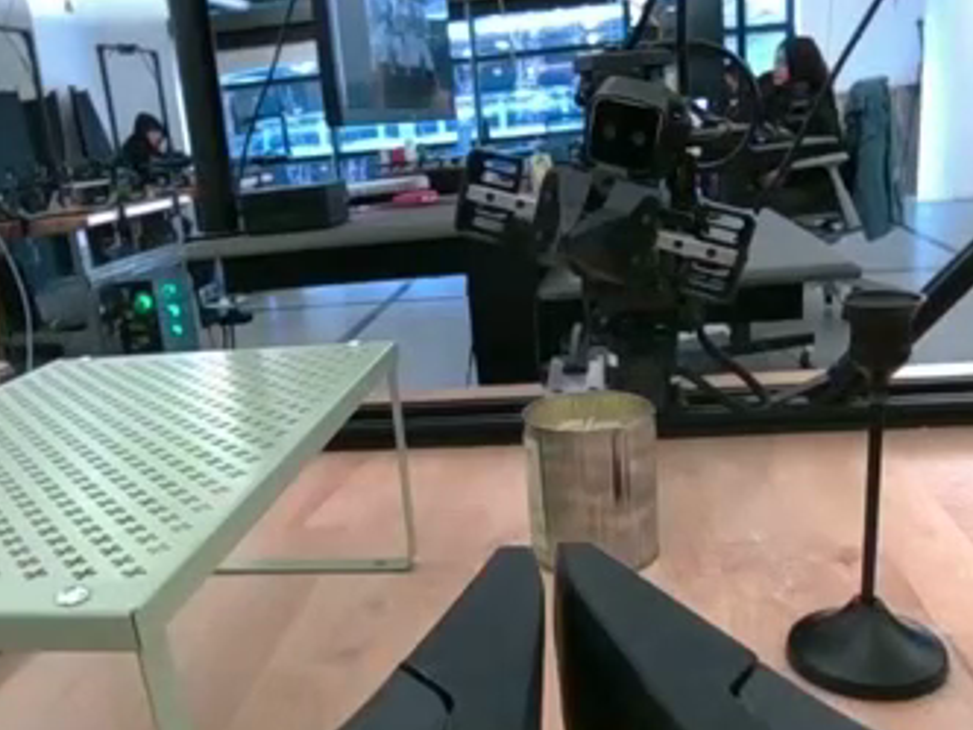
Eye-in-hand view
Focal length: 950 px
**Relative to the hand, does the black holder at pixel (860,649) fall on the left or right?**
right

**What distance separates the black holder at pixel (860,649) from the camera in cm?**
42.3cm

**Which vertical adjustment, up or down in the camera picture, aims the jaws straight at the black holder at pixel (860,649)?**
down

